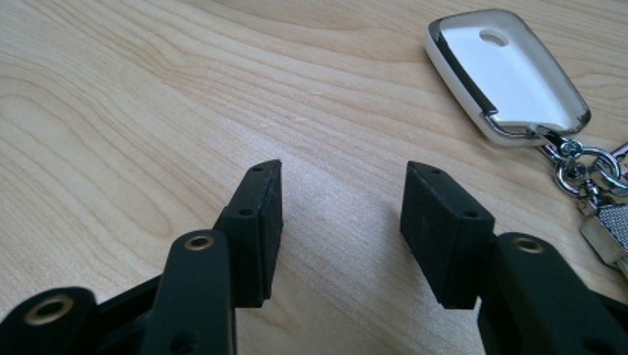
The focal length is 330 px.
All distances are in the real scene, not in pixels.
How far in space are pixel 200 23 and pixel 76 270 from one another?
0.122 m

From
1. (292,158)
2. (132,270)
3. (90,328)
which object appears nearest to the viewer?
(90,328)

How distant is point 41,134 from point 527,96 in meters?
0.188

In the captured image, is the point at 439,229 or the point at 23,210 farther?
the point at 23,210

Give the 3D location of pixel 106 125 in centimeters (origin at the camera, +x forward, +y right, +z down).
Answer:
(13.1, -8.2, -2.1)

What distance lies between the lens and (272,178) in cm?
8.7

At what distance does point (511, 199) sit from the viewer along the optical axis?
4.50 inches

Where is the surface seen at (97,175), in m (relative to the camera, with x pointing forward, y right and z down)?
(0.120, -0.079, -0.001)

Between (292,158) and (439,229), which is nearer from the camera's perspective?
(439,229)

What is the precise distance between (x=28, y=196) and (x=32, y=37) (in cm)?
9.2

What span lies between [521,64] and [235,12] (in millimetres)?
134

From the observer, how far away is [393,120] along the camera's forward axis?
0.132 m

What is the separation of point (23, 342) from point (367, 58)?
0.145 m

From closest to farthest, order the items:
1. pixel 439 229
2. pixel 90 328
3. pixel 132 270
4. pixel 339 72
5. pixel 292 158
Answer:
1. pixel 90 328
2. pixel 439 229
3. pixel 132 270
4. pixel 292 158
5. pixel 339 72

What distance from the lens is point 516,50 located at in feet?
0.444

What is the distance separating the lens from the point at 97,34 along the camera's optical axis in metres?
0.159

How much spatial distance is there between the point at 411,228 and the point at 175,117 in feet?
0.328

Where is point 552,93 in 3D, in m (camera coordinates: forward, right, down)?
(0.122, 0.090, -0.032)

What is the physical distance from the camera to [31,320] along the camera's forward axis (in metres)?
0.049

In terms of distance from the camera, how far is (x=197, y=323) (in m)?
0.048

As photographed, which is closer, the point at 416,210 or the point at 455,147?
the point at 416,210

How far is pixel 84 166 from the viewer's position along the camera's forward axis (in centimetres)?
12.2

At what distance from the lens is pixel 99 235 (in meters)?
0.108
